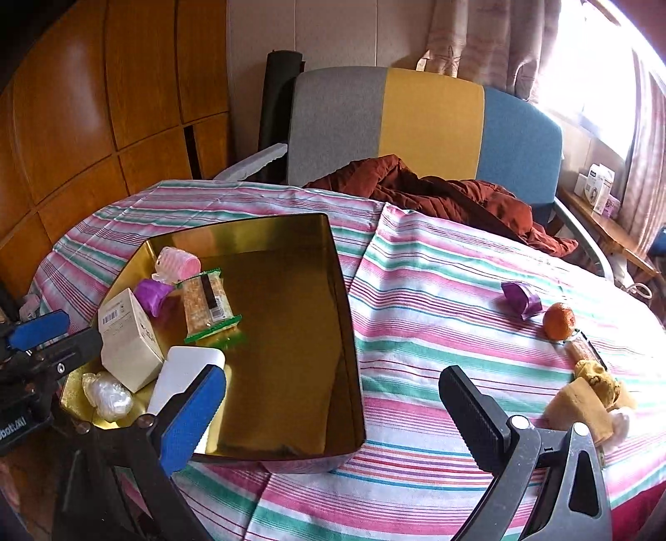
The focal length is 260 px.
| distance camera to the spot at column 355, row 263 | 32.8 cm. |
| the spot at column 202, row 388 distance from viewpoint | 8.6 cm. |
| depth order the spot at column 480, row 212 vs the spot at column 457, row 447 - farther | The spot at column 480, row 212. |
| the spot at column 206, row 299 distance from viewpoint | 25.2 cm. |
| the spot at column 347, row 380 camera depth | 21.3 cm. |
